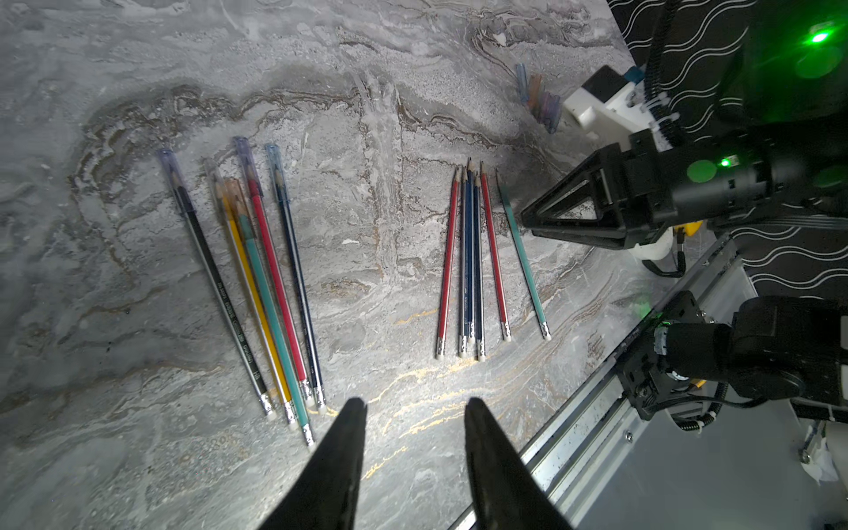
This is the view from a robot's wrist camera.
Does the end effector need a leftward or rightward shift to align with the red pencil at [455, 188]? Right
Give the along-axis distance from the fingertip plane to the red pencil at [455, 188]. 24.2cm
